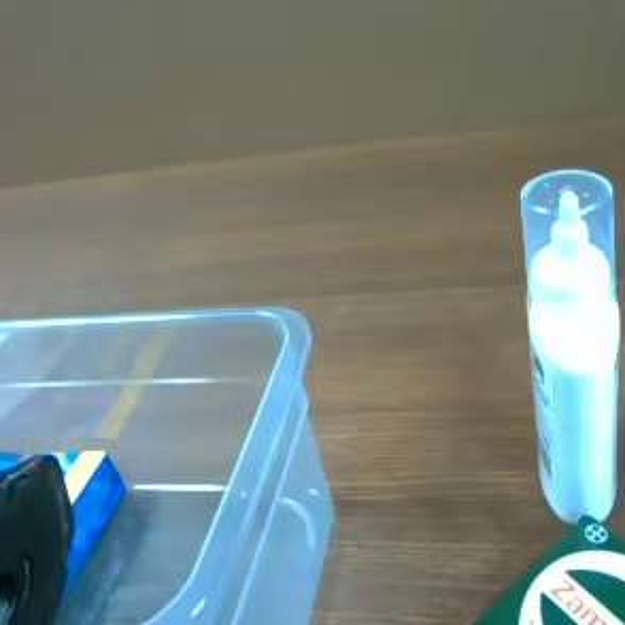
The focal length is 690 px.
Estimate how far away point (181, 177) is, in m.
0.629
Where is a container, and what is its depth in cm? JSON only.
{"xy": [173, 390], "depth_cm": 29.2}
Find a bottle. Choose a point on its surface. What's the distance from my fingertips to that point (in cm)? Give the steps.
Where the fingertips would meet: at (417, 493), depth ≈ 9.5 cm
Bottle: at (568, 196), depth ≈ 21.1 cm
Ahead = object depth - fingertip depth = 21.1 - 9.5 = 11.6 cm
Right of the fingertips ≈ 4.6 cm
Down from the fingertips ≈ -4.8 cm
Total distance = sqrt(ahead^2 + right^2 + down^2) = sqrt(11.6^2 + 4.6^2 + (-4.8)^2) = 13.4 cm
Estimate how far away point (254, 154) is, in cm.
63.8
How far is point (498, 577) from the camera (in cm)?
26.1
